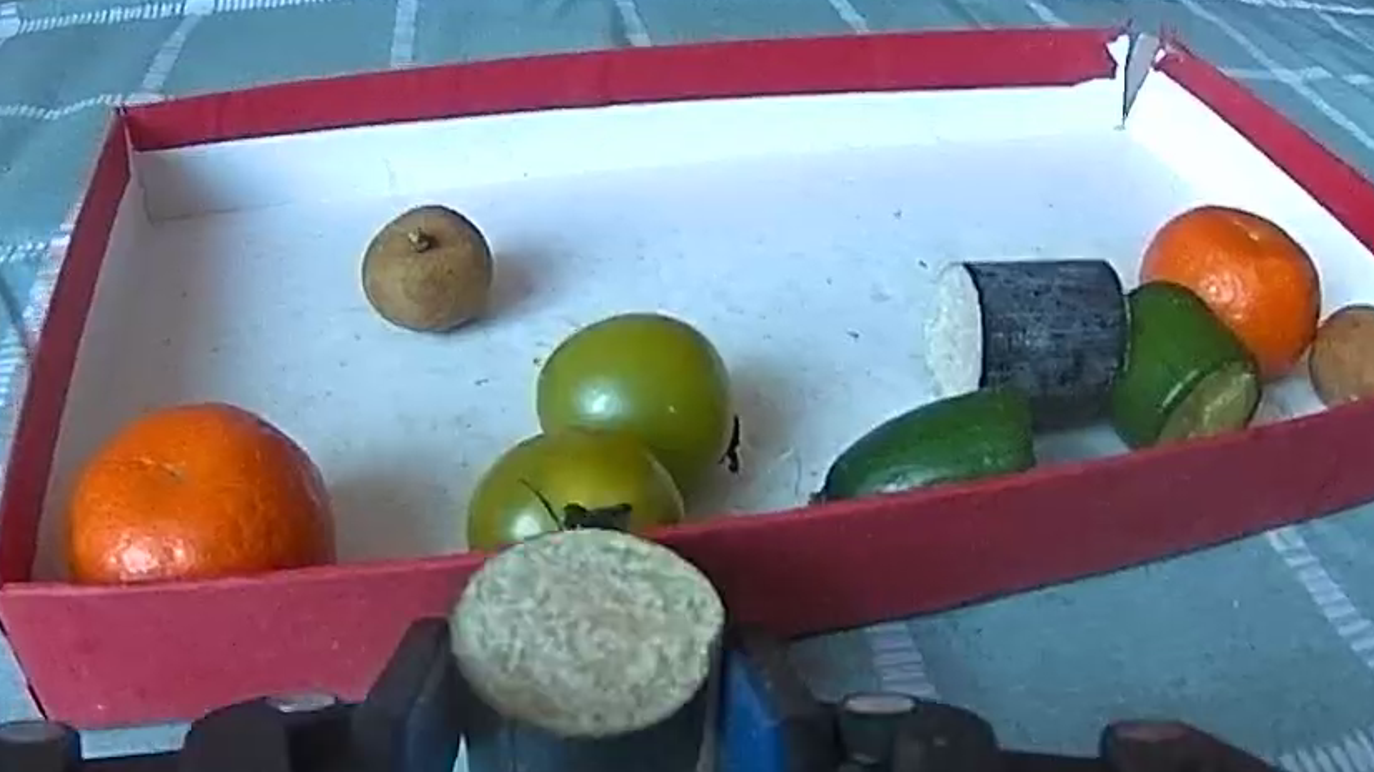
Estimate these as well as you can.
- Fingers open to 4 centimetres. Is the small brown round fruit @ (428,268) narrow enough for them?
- yes
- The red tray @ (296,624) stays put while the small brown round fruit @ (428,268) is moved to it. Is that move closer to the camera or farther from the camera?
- closer
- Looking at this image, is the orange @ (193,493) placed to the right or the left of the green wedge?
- left
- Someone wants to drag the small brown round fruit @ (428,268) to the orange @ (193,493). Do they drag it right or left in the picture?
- left
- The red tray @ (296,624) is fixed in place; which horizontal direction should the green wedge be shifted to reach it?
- left
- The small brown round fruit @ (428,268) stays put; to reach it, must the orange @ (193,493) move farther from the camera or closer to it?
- farther
